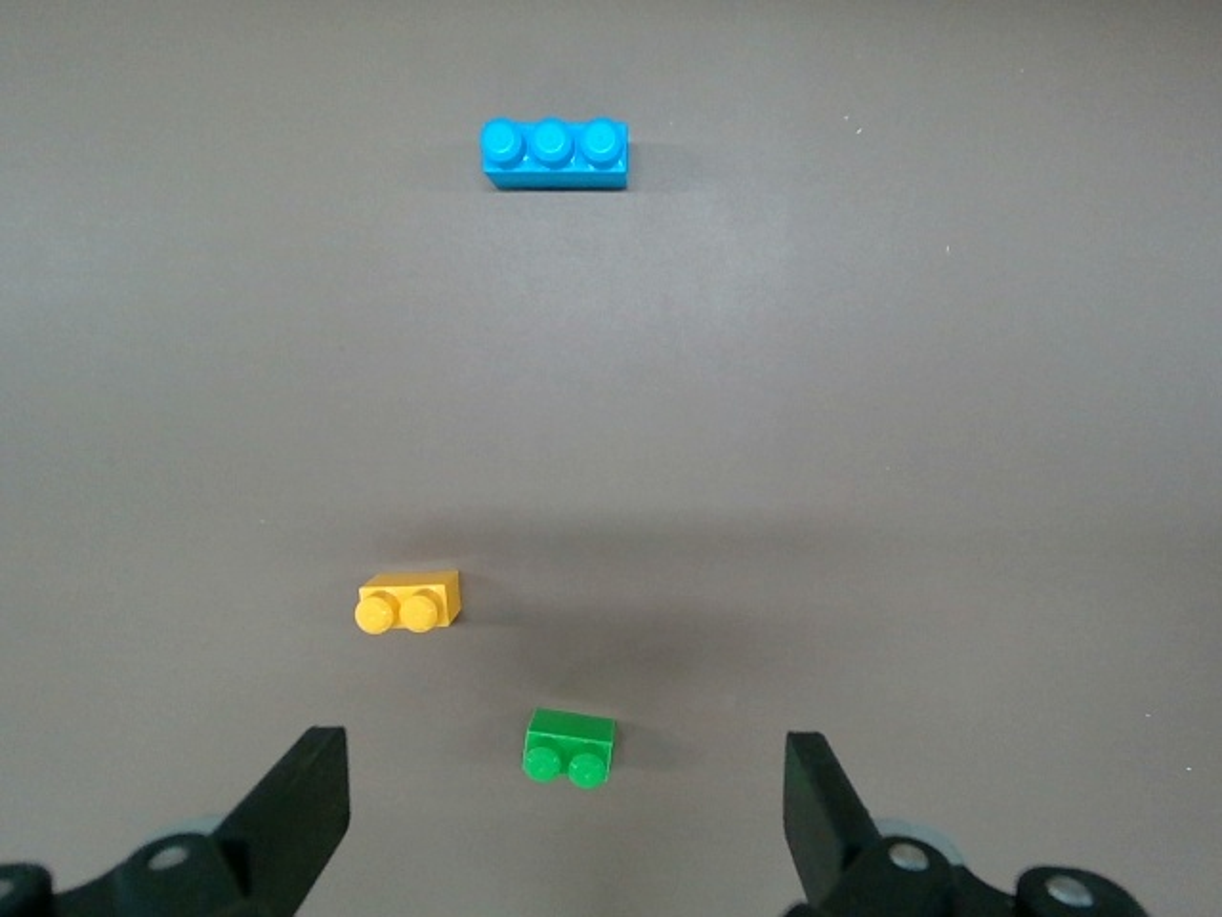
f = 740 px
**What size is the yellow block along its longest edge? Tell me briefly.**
Physically, the yellow block is about 0.070 m in length.

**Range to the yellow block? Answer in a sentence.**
By my estimate, the yellow block is 0.504 m from the camera.

